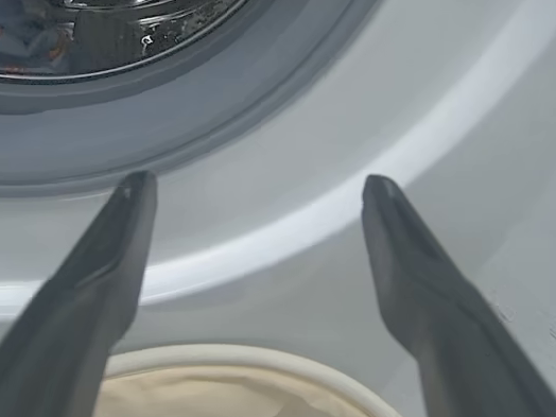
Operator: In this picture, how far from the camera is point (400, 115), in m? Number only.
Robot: 0.260
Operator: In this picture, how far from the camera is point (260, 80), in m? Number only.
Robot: 0.232
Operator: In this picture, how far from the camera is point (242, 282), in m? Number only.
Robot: 0.320
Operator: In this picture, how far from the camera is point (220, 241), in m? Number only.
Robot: 0.312
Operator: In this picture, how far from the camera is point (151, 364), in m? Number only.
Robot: 0.336
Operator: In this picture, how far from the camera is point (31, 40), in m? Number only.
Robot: 0.274
